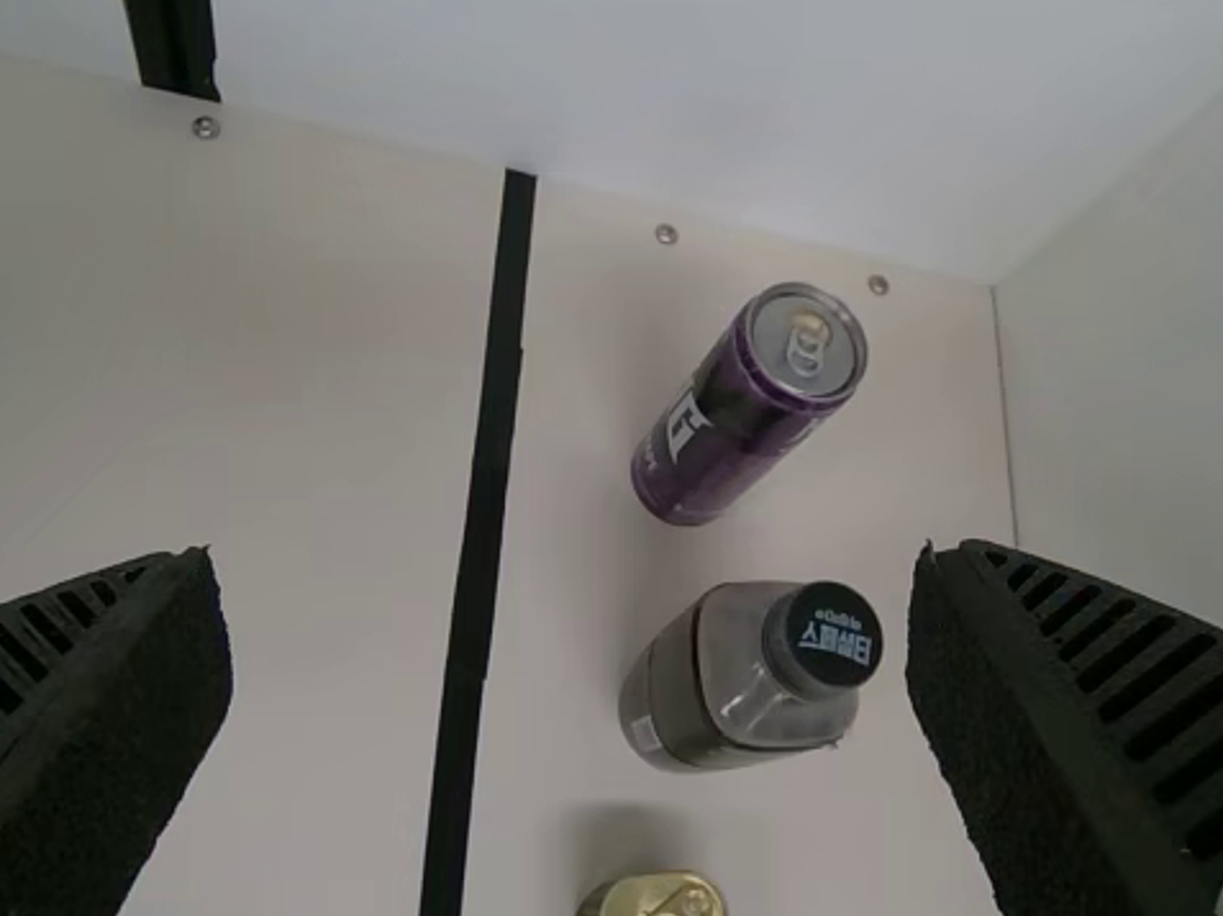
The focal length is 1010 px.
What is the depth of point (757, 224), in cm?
61.4
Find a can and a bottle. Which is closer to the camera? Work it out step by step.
Can: at (788, 357), depth ≈ 40.3 cm
Bottle: at (749, 678), depth ≈ 36.5 cm
Comparison: 36.5 < 40.3
Closer: bottle
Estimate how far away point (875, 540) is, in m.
0.565
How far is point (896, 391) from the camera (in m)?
0.606
